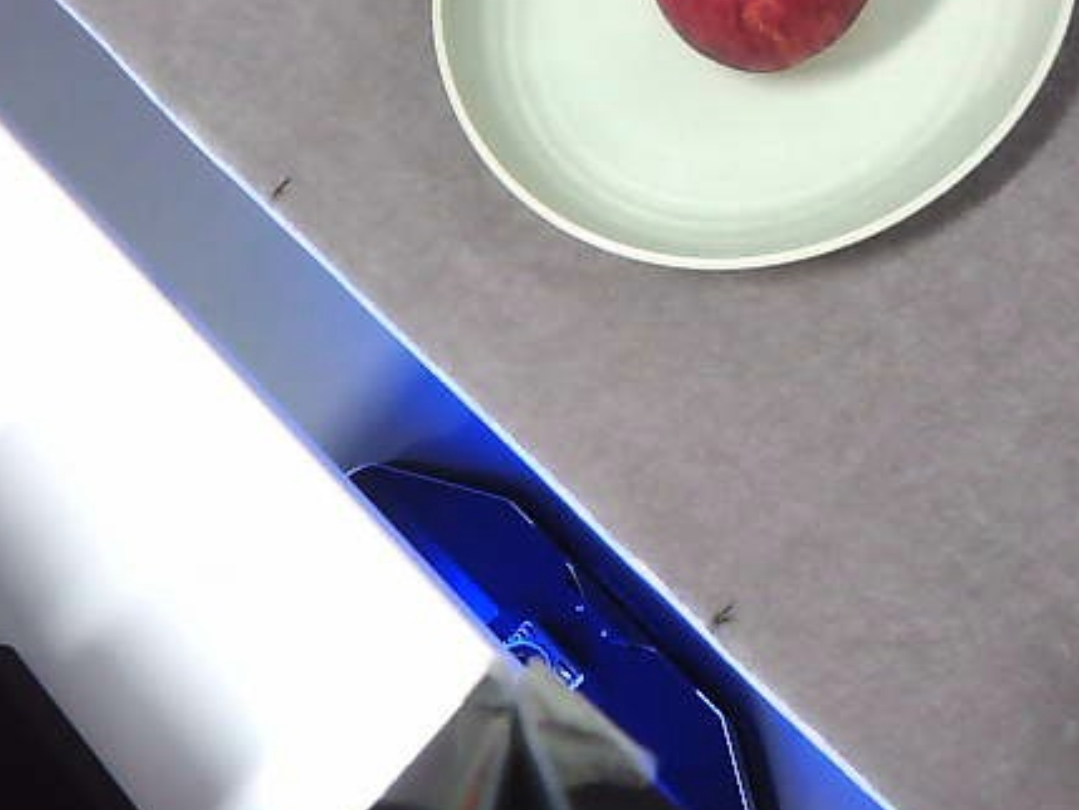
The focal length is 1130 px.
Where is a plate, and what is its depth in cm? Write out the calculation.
Location: (657, 154)
Opposite edges: (441, 74), (1045, 74)
Size in pixels = 1045 − 441 = 604 px
Real size ≈ 18.7 cm
Distance from the camera = focal length × real size ÷ size in pixels = 1130 × 18.7 ÷ 604 = 35.0 cm
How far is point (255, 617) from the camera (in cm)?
39.0
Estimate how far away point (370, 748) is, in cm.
37.3
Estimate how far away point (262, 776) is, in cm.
38.0
